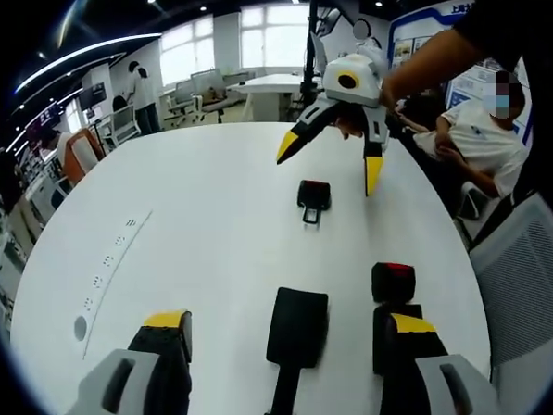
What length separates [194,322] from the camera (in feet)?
0.566

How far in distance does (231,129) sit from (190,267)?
507mm

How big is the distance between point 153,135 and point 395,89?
0.849 m

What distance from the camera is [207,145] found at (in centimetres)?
50.8

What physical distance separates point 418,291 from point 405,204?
0.177 meters

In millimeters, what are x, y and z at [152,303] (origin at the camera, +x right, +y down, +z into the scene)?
(-155, 113, 185)

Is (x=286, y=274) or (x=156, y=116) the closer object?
(x=286, y=274)

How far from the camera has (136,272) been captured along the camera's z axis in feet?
0.711

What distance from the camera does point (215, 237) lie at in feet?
0.864

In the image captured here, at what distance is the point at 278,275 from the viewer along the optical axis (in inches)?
8.55

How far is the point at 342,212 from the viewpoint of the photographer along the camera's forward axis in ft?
0.964

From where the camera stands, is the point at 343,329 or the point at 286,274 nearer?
the point at 343,329

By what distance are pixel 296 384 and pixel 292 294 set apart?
0.298 feet

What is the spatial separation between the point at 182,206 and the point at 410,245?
0.377 metres

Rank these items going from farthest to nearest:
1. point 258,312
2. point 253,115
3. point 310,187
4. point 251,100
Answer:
point 253,115, point 251,100, point 310,187, point 258,312

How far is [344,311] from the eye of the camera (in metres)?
0.179

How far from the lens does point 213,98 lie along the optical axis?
262.8 centimetres

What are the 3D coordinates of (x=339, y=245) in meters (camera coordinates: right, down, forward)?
(0.083, 0.049, 0.247)

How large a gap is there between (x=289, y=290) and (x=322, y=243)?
0.315 ft

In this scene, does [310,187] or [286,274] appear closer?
[286,274]

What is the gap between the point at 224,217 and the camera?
0.961 ft

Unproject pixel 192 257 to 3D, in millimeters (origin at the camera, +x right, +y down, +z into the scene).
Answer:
(-112, 65, 237)

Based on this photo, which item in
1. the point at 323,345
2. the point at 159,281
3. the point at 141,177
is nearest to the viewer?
the point at 323,345
